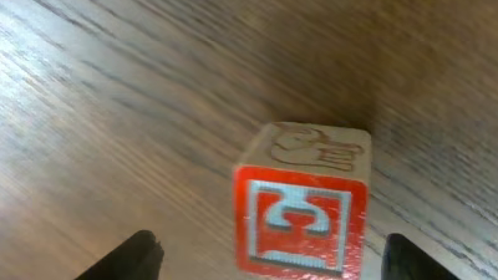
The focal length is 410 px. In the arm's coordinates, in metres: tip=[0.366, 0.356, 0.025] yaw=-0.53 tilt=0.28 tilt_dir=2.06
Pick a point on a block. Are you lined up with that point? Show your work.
Block: pixel (303, 168)
Where the gripper would land: (269, 247)
Offset right in the image ≈ 0.008 m
Offset up in the image ≈ 0.021 m
Image right, in the arm's axes = (cos(yaw), sin(yaw)) = (cos(-0.53), sin(-0.53)) = (0.863, -0.506)
Image up, in the arm's axes = (-sin(yaw), cos(yaw)) = (0.506, 0.863)
Move = offset right · image right + offset up · image up = 0.008 · (0.863, -0.506) + 0.021 · (0.506, 0.863) = (0.018, 0.014) m
Target = tip + move = (0.366, 0.356) + (0.018, 0.014) = (0.384, 0.370) m
Distance to move = √(0.018² + 0.014²) = 0.023 m
Lined up (within 0.02 m)? 0.023 ≥ 0.02, so no
